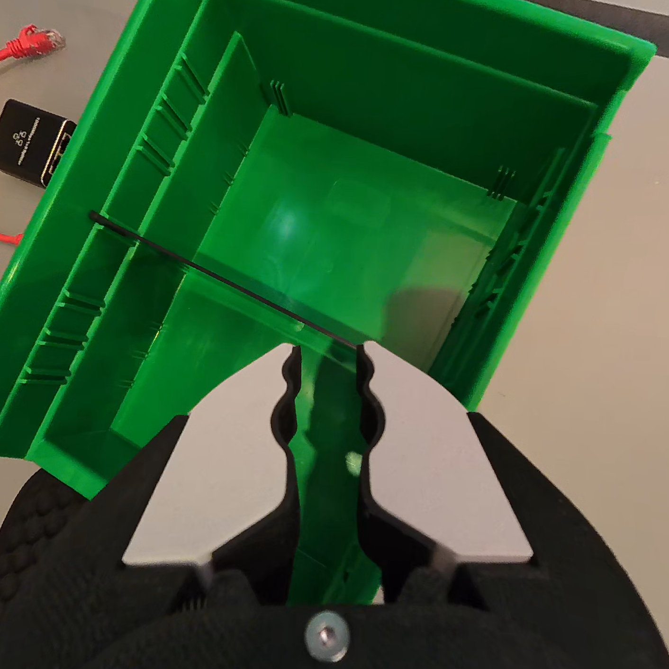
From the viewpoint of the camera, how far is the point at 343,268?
0.258m

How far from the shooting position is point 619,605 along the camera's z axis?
0.176 ft

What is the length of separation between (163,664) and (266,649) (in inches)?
0.51

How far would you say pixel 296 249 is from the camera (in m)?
0.266

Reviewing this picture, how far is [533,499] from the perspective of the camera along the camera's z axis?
71 millimetres

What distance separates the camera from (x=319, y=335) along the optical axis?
0.836ft

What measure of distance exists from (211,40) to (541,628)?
28.4cm

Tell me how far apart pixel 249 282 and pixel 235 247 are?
1.07 inches

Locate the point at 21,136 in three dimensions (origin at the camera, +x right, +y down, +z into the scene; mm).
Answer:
(-232, -144, 297)

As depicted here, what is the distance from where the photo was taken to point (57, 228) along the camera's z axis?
0.630 feet

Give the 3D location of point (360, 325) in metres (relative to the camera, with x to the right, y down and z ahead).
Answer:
(0.017, -0.004, 0.251)

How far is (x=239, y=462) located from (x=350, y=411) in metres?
0.169

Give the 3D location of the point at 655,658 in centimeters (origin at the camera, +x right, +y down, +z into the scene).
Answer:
(4.3, 4.4, 4.8)

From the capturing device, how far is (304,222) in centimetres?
26.8

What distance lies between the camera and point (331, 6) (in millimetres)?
197

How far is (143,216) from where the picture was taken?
0.762ft

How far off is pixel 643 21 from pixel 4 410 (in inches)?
17.12
